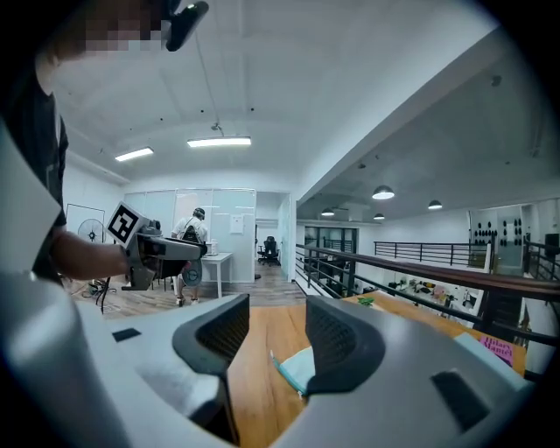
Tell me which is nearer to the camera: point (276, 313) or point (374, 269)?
point (276, 313)

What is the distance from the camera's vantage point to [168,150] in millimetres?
2615

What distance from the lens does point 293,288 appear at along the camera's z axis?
2.717m

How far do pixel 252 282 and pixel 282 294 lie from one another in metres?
0.858

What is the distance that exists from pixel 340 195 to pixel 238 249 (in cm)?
485.8

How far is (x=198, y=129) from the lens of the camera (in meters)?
2.207

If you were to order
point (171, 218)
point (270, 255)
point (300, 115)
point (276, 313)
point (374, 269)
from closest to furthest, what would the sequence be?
point (276, 313) < point (300, 115) < point (171, 218) < point (270, 255) < point (374, 269)

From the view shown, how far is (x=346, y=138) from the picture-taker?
1191mm

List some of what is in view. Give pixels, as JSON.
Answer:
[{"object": "pouch", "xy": [296, 368]}]

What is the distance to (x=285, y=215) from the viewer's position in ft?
11.691

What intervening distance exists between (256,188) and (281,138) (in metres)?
1.315

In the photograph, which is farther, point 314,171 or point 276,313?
point 314,171

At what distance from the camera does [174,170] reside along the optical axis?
2.747m

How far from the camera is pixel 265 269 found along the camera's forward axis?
13.736 feet

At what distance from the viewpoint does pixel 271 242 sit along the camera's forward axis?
15.926 ft

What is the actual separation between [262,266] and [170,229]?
10.003ft

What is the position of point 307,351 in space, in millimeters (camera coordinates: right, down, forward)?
(90, 400, 338)

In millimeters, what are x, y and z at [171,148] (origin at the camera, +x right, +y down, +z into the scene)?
(-2869, -2144, 2561)
